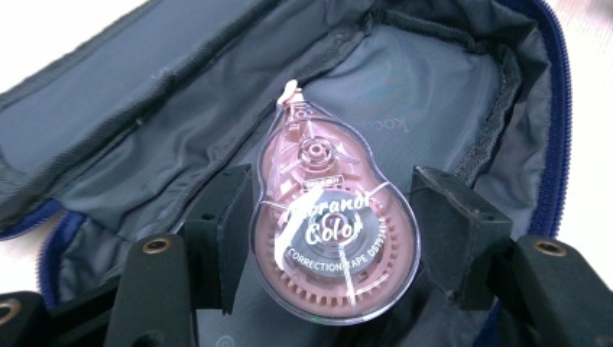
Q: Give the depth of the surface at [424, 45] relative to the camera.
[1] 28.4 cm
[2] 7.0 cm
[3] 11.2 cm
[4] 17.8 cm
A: [4] 17.8 cm
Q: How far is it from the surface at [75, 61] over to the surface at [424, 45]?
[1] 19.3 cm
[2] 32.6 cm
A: [1] 19.3 cm
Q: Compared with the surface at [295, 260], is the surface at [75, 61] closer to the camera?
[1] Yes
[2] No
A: [2] No
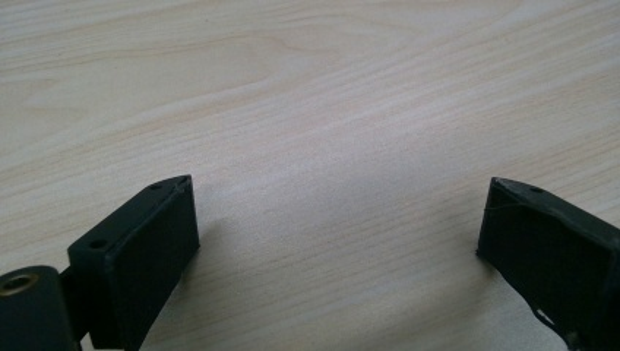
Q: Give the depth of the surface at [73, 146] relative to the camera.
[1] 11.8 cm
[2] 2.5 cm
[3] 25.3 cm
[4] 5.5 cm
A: [1] 11.8 cm
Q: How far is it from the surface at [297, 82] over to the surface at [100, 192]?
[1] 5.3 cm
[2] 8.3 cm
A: [2] 8.3 cm
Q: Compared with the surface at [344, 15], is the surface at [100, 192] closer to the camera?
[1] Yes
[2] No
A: [1] Yes
